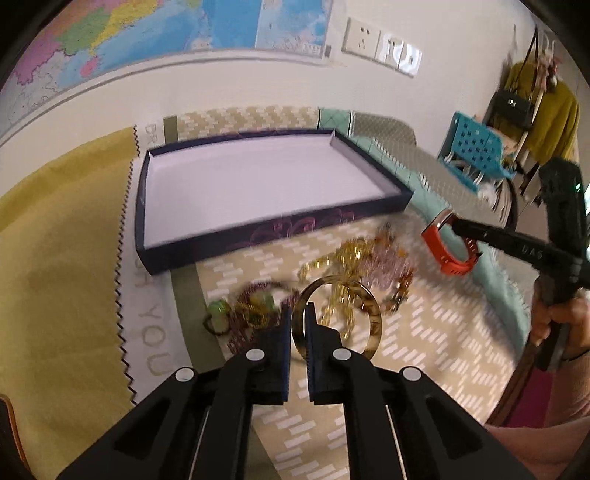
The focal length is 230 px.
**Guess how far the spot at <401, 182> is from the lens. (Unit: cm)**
I'd say 26.2 cm.

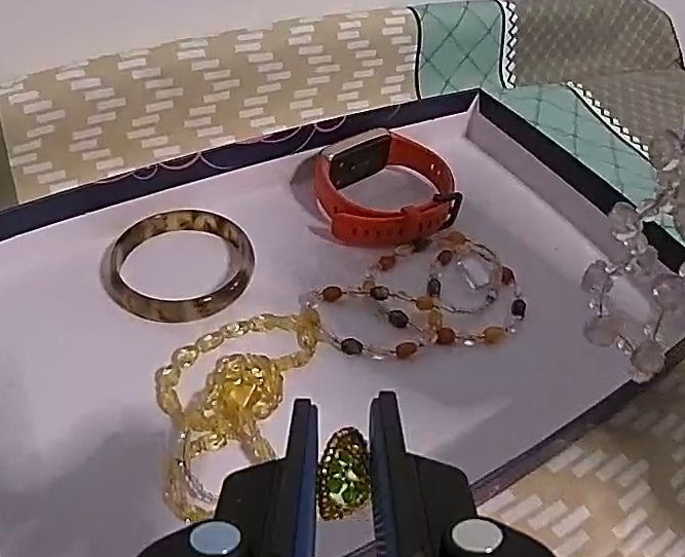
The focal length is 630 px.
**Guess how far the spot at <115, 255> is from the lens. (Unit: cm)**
I'd say 25.3 cm.

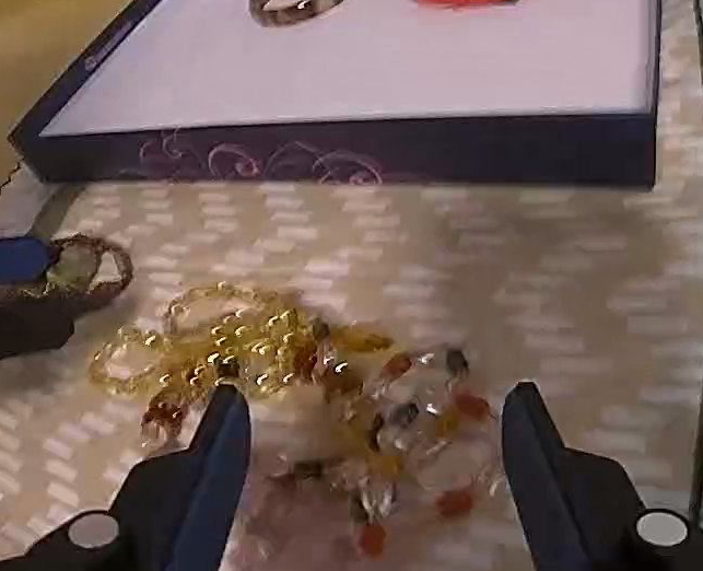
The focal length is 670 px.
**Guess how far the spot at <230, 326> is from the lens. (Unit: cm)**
I'd say 21.8 cm.

